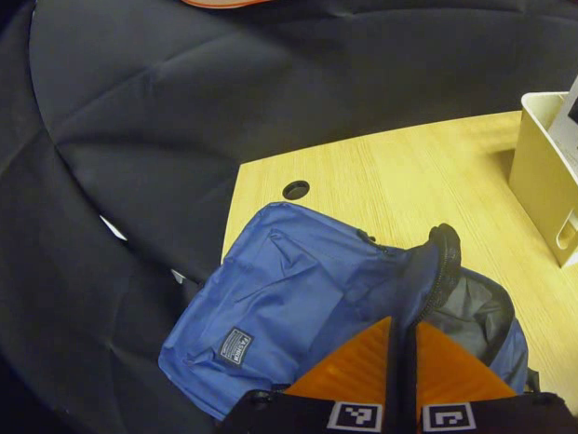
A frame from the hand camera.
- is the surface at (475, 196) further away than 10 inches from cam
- Yes.
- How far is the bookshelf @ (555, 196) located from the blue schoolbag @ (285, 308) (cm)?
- 41.7 centimeters.
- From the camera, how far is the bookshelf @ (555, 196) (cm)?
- 30.1 centimeters.
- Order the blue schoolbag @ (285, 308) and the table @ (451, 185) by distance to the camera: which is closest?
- The blue schoolbag.
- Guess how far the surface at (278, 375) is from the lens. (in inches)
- 11.1 inches.
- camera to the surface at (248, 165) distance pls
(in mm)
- 739 millimeters.
